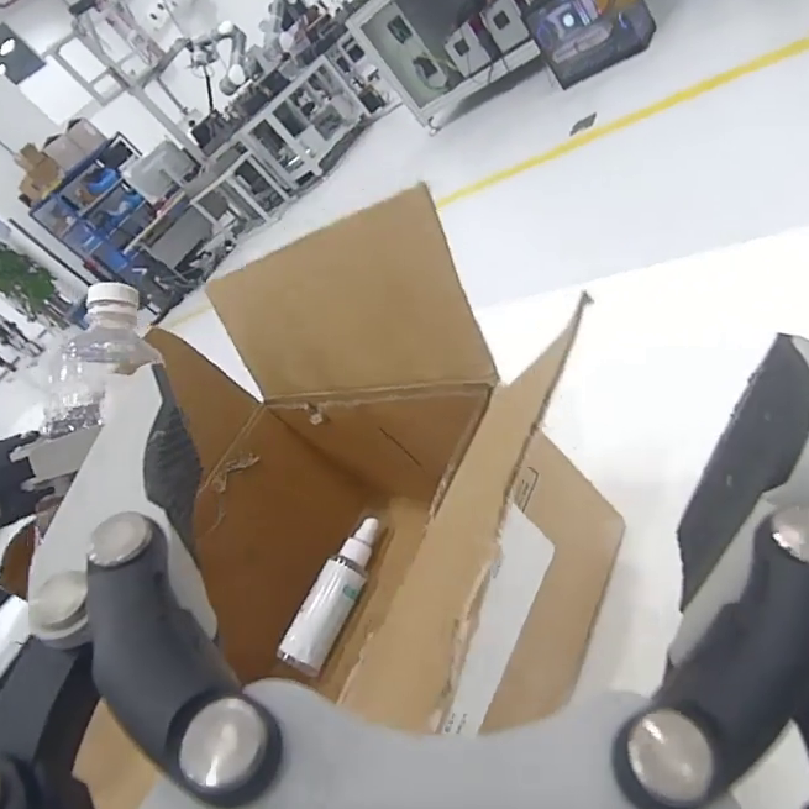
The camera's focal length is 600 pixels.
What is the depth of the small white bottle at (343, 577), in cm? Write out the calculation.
True size ≈ 14.3 cm
Opposite edges: (295, 666), (376, 517)
Apparent size = √((376 − 295)² + (666 − 517)²) = 170 px
Depth = focal length × true size ÷ apparent size = 600 × 14.3 ÷ 170 = 50.5 cm
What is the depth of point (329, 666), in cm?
50.5
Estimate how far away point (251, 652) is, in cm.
52.2
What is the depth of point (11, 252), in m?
6.01
